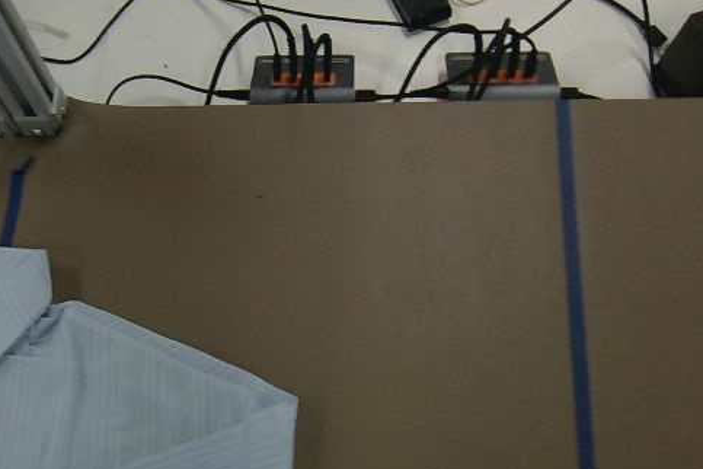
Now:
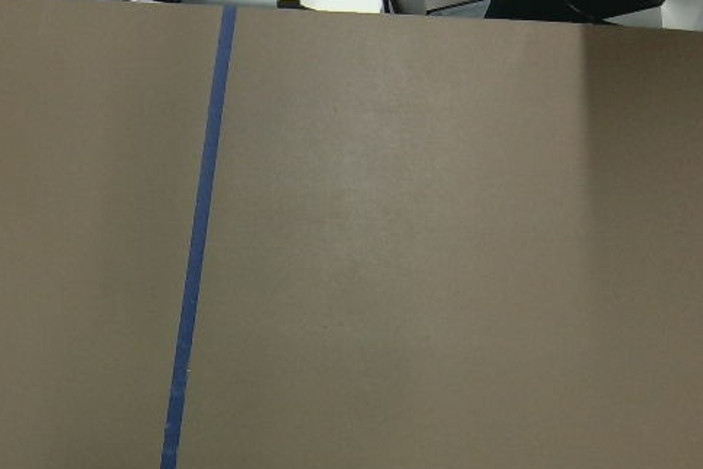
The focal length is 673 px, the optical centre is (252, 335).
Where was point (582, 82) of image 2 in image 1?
out of view
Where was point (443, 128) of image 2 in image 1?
out of view
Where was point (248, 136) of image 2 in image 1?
[607, 229]
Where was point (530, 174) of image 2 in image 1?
out of view
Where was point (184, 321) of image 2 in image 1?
[581, 423]
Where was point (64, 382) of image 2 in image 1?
out of view
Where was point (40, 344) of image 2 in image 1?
[430, 455]
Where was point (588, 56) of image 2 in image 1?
out of view
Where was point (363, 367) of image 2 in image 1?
out of view
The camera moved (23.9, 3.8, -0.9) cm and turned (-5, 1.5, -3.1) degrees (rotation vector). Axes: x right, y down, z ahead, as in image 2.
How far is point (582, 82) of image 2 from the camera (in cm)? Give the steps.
In image 1: out of view, so can't triangulate
Depth by eye ≈ 46.3 cm
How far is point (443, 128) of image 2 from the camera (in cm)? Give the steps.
In image 1: out of view, so can't triangulate
Depth by eye ≈ 46.2 cm
